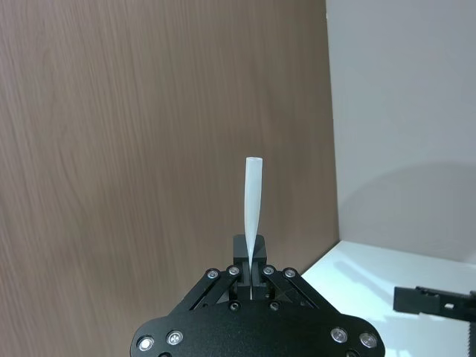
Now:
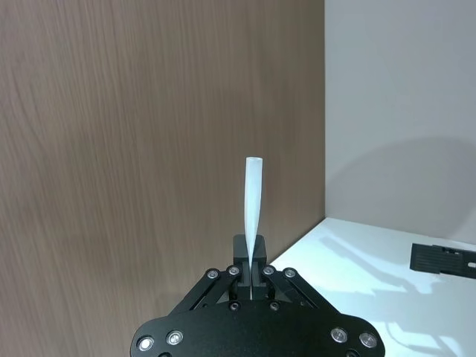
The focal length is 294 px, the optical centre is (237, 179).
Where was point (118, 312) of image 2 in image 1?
hidden
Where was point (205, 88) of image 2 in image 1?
[217, 133]
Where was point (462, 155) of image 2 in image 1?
[470, 179]
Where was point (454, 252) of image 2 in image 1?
[434, 295]
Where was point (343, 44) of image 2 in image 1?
[347, 77]
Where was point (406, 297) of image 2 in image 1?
[418, 324]
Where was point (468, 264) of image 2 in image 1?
[446, 305]
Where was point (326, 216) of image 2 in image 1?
[341, 240]
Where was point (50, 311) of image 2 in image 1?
[87, 342]
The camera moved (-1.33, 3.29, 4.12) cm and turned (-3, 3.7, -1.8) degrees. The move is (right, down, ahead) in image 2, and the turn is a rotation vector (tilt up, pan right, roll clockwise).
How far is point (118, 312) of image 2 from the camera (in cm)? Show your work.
In image 1: hidden, so can't triangulate
Estimated depth ≈ 35.9 cm
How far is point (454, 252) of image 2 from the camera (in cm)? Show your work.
In image 1: (434, 295)
Lens distortion: small
Without the rotation = (434, 295) rotated by (3, -3.7, 1.8) degrees = (401, 279)
Parallax in x = 401 - 454 = -53 px
Pixels from centre = 401 - 237 = 164 px
Depth = (focal length · move right - pixels from centre · move ahead) / parallax = (294 · (-1.33) - 164 · 4.12) / (-53) = (-391.02 - 675.68) / (-53) = -1066.7 / (-53) = 20.1 cm
